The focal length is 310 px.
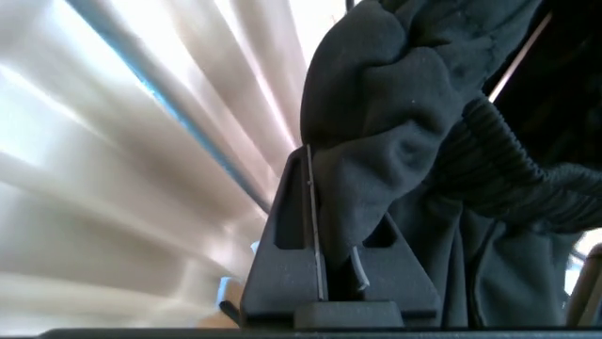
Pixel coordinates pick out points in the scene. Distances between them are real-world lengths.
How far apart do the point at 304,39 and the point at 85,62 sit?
1.785 feet

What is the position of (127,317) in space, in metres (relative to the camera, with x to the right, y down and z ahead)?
(-0.510, 0.443, 0.913)

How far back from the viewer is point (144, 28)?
19.87 inches

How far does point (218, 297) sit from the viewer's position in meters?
1.284

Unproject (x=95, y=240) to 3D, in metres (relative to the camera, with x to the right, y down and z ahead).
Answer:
(-0.444, 0.155, 0.669)

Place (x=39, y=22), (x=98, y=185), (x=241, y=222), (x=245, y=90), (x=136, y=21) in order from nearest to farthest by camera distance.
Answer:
1. (x=39, y=22)
2. (x=136, y=21)
3. (x=98, y=185)
4. (x=245, y=90)
5. (x=241, y=222)

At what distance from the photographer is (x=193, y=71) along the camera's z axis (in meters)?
0.662

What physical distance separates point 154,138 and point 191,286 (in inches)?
25.99

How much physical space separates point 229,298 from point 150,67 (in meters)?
1.026

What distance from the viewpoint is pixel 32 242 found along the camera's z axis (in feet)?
1.828

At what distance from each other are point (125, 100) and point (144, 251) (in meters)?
0.441

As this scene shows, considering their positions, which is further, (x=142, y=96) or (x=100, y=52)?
(x=142, y=96)

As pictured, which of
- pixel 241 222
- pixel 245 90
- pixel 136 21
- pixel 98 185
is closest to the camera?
pixel 136 21

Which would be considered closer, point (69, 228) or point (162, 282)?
point (69, 228)

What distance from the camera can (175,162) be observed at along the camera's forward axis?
2.447ft

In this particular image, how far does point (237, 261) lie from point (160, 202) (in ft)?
1.633

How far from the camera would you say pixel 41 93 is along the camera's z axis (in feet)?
1.504

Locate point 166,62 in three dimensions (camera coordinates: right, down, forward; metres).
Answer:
(-0.243, -0.197, 0.563)

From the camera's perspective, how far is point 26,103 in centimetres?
44.5

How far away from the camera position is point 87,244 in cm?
65.7

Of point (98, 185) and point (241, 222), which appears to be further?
point (241, 222)

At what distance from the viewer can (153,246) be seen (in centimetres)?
83.3

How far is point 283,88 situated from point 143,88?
500 mm
